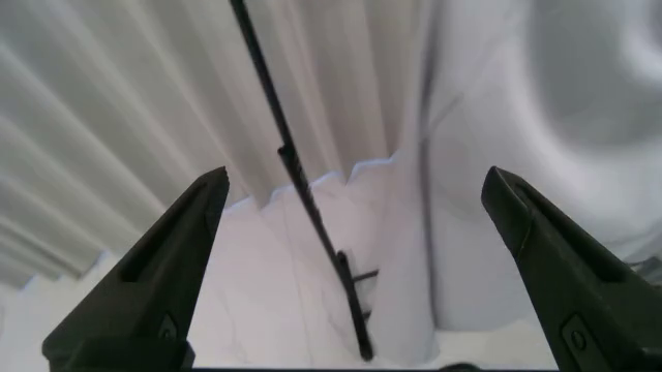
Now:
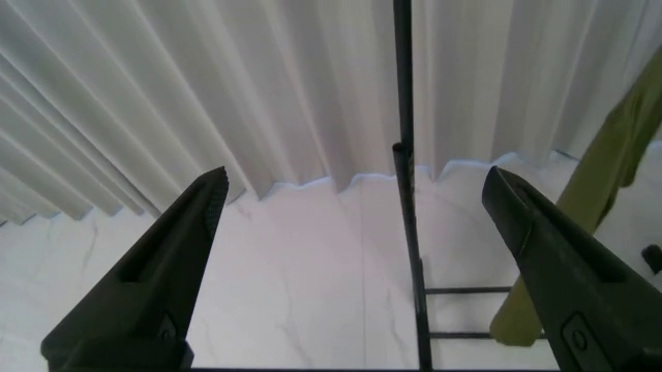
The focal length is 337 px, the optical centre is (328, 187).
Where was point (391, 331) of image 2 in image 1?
[329, 322]
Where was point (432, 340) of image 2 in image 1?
[366, 320]
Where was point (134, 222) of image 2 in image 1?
[51, 289]
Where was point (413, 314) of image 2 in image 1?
[346, 302]
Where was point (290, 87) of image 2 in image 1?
[194, 121]
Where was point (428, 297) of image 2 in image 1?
[356, 284]
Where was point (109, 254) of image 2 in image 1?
[24, 329]
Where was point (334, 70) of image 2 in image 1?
[233, 100]
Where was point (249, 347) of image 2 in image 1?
out of view
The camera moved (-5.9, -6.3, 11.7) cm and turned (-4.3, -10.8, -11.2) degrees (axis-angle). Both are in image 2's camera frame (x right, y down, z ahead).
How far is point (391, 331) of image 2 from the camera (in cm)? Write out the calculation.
Same point in image 1: (329, 322)
Lens distortion: small
Without the rotation = (329, 322) rotated by (4.3, 10.8, 11.2) degrees = (368, 299)
Shift in y = 299 - 331 = -32 px
Pixels from centre = 299 - 187 = 112 px
Depth = (focal length × move down - pixels from centre × move ahead) / shift = (337 × (-6.3) - 112 × 11.7) / (-32) = (-2123.1 - 1310.4) / (-32) = -3433.5 / (-32) = 107.3 cm
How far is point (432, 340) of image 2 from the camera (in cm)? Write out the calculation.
Same point in image 1: (366, 320)
Lens distortion: small
Without the rotation = (366, 320) rotated by (4.3, 10.8, 11.2) degrees = (405, 306)
Shift in y = 306 - 340 = -34 px
Pixels from centre = 306 - 187 = 119 px
Depth = (focal length × move down - pixels from centre × move ahead) / shift = (337 × (-6.3) - 119 × 11.7) / (-34) = (-2123.1 - 1392.3) / (-34) = -3515.4 / (-34) = 103.4 cm
